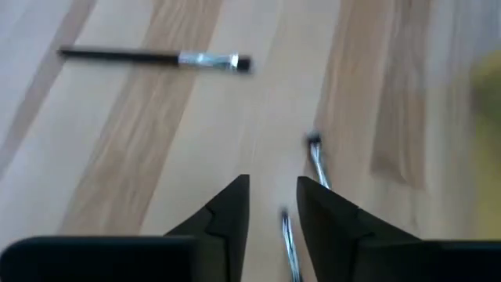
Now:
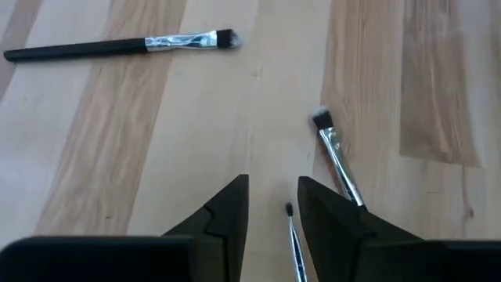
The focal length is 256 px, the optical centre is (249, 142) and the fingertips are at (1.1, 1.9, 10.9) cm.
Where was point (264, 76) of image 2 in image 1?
[271, 99]
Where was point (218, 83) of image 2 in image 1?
[234, 100]
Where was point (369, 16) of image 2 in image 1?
[357, 65]
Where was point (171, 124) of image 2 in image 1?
[191, 128]
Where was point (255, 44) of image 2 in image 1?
[266, 71]
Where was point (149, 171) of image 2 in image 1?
[169, 169]
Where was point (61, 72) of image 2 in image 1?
[103, 71]
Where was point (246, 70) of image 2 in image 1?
[256, 92]
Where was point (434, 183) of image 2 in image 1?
[392, 199]
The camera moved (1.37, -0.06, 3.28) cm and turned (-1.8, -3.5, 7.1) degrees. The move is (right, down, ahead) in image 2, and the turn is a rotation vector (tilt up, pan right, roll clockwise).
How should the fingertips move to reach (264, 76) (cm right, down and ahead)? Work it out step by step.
Same point in image 1: (271, 99)
Lens distortion: small
With the camera's turn undone = (271, 99) rotated by (1.8, 3.5, -7.1) degrees = (281, 87)
Parallax in x = 281 - 264 = 17 px
Pixels from centre = 281 - 249 = 32 px
Depth = (focal length * move right - pixels from centre * move ahead) / parallax = (256 * 1.37 - 32 * 3.28) / 17 = (350.72 - 104.96) / 17 = 245.76 / 17 = 14.5 cm
Right of the camera = (x - centre x) * depth / focal length = (264 - 249) * 14.5 / 256 = 0.8 cm
Down from the camera = (y - centre y) * depth / focal length = (76 - 142) * 14.5 / 256 = -3.7 cm
Offset = (right, down, depth) - fingertips = (0.8, -3.7, 14.5) - (1.1, 1.9, 10.9) = (-0.3, -5.6, 3.6) cm
Between the fingers? no
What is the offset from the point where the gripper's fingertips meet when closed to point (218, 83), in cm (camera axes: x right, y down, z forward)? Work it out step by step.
Same point in image 1: (234, 100)
Lens distortion: small
With the camera's turn undone = (234, 100) rotated by (1.8, 3.5, -7.1) degrees = (244, 93)
Parallax in x = 244 - 218 = 26 px
Pixels from centre = 244 - 249 = -5 px
Depth = (focal length * move right - pixels from centre * move ahead) / parallax = (256 * 1.37 - (-5) * 3.28) / 26 = (350.72 - (-16.4)) / 26 = 367.12 / 26 = 14.1 cm
Right of the camera = (x - centre x) * depth / focal length = (218 - 249) * 14.1 / 256 = -1.7 cm
Down from the camera = (y - centre y) * depth / focal length = (83 - 142) * 14.1 / 256 = -3.2 cm
Offset = (right, down, depth) - fingertips = (-1.7, -3.2, 14.1) - (1.1, 1.9, 10.9) = (-2.8, -5.1, 3.2) cm
Between the fingers? no
